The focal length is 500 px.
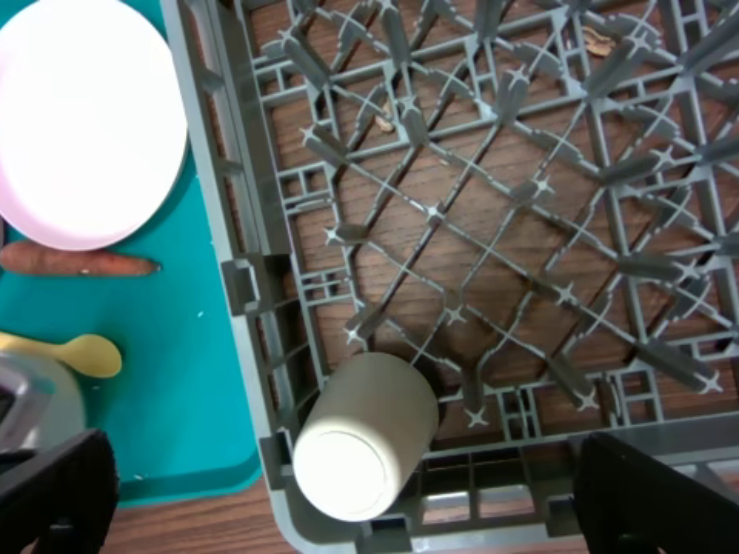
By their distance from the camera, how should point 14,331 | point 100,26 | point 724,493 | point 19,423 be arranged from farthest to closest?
1. point 14,331
2. point 100,26
3. point 19,423
4. point 724,493

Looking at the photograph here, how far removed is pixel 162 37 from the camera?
34.8cm

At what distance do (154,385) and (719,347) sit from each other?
38.2cm

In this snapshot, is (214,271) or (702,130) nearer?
(702,130)

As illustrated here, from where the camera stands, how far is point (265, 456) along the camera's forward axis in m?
0.263

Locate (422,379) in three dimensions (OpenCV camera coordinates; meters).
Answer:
(0.033, 0.065, 0.321)

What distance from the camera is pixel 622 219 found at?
12.20 inches

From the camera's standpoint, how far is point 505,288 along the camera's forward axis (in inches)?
12.85

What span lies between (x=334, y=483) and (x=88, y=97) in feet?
1.087

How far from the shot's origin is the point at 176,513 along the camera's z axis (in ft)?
1.275

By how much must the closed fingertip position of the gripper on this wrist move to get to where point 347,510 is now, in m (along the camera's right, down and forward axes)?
(-0.006, 0.083, 0.156)

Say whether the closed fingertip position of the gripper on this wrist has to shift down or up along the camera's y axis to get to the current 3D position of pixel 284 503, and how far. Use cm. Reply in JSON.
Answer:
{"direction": "down", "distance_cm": 8.6}

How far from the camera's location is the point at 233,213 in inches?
10.96

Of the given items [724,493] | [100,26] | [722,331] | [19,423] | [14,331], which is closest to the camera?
[724,493]

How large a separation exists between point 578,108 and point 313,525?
0.283 m

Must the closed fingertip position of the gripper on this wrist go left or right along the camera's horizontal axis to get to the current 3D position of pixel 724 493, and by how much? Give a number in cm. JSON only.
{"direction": "right", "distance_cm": 17.0}

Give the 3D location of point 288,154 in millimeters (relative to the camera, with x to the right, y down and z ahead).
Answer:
(-56, -85, 344)

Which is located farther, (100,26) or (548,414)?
(100,26)

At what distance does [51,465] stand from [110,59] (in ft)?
1.225

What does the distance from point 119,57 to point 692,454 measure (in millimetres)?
445

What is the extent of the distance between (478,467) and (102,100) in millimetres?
372

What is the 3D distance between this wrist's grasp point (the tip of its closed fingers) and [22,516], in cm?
5.2

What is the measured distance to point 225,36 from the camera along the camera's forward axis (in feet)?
0.968

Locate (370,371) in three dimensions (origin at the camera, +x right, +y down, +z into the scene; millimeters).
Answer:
(0, 56, 298)

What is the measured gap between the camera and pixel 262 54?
332mm

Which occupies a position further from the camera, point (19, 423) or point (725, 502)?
point (19, 423)

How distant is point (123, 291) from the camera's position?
376mm
